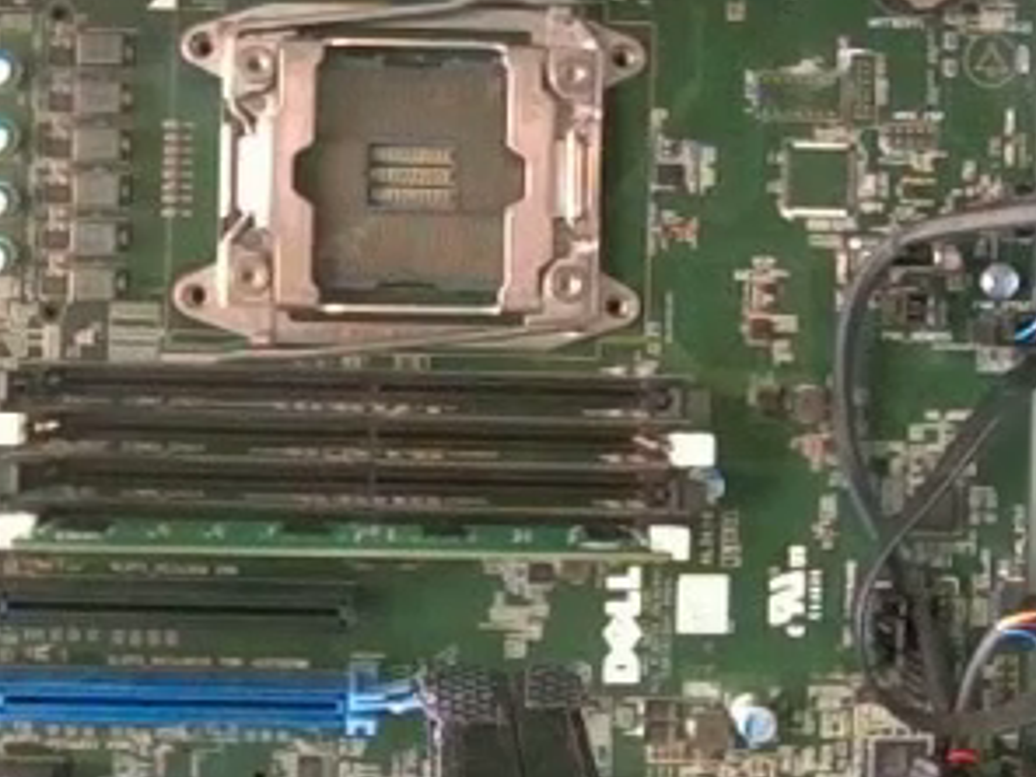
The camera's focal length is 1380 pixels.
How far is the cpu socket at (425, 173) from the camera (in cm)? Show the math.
True size: about 8.5 cm
Endpoints: (222, 173), (600, 173)
Apparent size = 600 - 222 = 378 px
Depth = focal length * true size / apparent size = 1380 * 8.5 / 378 = 31.0 cm
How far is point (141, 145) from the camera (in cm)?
31.2
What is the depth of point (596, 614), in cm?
31.3
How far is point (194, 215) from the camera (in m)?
0.312
